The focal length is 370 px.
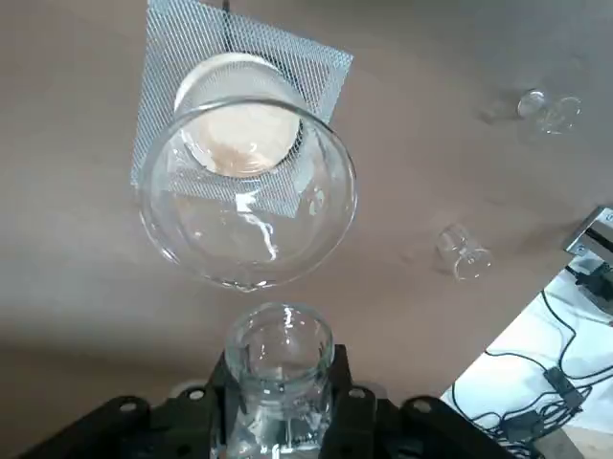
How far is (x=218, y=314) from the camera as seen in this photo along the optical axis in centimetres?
52.4

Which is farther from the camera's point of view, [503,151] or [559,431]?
[559,431]

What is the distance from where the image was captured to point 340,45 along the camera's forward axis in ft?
1.169

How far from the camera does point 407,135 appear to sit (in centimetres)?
42.1

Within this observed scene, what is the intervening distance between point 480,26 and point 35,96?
1.417 feet

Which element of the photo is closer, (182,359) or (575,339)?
(182,359)

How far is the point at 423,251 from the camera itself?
52.2cm

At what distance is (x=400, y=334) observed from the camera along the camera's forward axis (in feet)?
2.014

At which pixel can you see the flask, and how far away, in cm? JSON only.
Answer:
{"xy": [245, 206], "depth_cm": 29.3}

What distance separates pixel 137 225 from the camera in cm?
42.8

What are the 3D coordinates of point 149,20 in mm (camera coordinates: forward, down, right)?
(212, -122, -91)

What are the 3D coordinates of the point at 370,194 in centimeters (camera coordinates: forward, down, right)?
(45.6, -4.5, 7.7)

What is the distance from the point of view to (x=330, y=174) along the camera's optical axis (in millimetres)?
178

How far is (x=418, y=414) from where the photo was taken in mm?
97

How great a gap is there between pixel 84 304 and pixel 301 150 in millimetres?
384

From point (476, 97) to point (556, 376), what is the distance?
26.11 inches

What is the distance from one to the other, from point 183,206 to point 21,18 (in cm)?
21.4

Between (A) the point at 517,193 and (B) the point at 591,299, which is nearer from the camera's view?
(A) the point at 517,193
